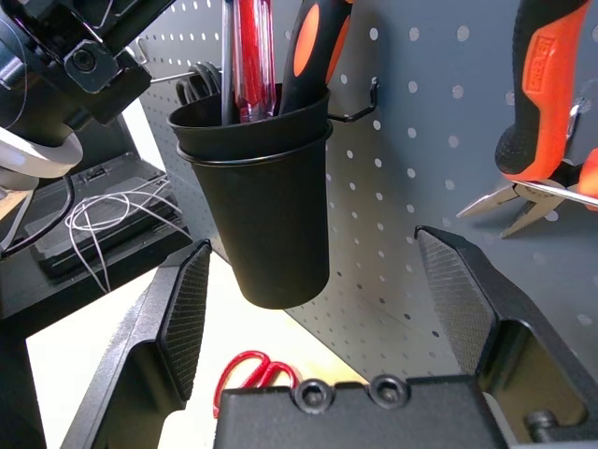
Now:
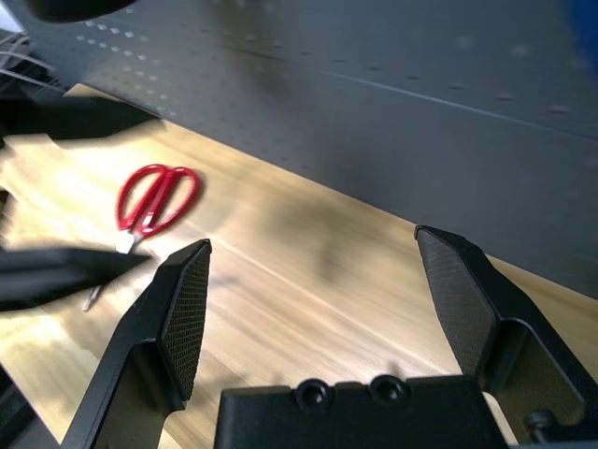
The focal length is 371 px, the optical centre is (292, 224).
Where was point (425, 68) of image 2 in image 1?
hidden
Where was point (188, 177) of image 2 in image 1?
[287, 373]
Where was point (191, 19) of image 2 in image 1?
[331, 264]
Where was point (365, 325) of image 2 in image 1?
out of view
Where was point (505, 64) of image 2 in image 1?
out of view
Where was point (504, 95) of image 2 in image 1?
out of view
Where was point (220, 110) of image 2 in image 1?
[331, 324]
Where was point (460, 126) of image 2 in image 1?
out of view
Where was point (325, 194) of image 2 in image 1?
hidden
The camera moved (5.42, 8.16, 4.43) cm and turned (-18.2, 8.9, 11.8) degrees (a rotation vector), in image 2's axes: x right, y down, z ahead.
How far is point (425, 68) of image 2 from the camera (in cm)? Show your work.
Same point in image 1: hidden, so can't triangulate
Estimated depth ~ 19.4 cm
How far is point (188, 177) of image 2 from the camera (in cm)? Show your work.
Same point in image 1: (287, 373)
Lens distortion: small
Corrected for the turn = (287, 373) rotated by (18.2, -8.9, -11.8) degrees = (248, 253)
Shift in y = 253 - 177 = 76 px
Pixels from centre = 253 - 224 = 29 px
Depth = (focal length * move down - pixels from centre * move ahead) / shift = (371 * 8.16 - 29 * 4.43) / 76 = (3027.36 - 128.47) / 76 = 2898.89 / 76 = 38.1 cm
